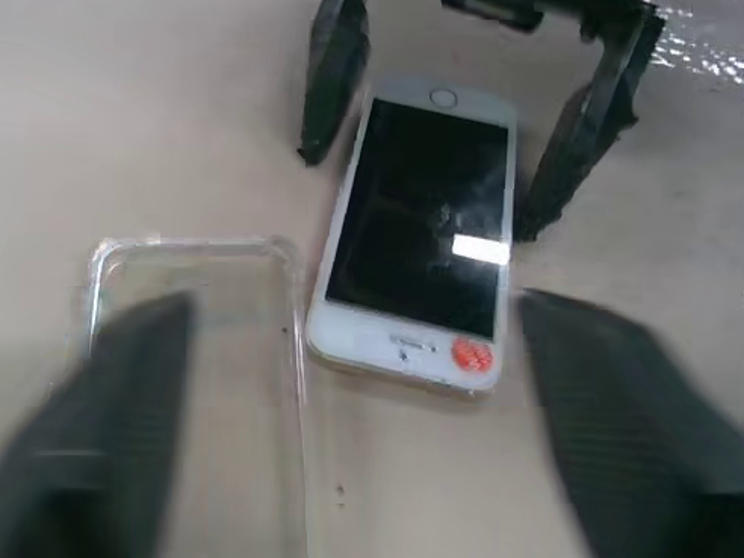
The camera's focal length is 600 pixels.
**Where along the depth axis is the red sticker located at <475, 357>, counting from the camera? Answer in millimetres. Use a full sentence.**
The red sticker located at <475, 357> sits 162 mm from the camera.

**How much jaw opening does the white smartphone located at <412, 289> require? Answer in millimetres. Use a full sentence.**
The estimated width of the white smartphone located at <412, 289> is 54 mm.

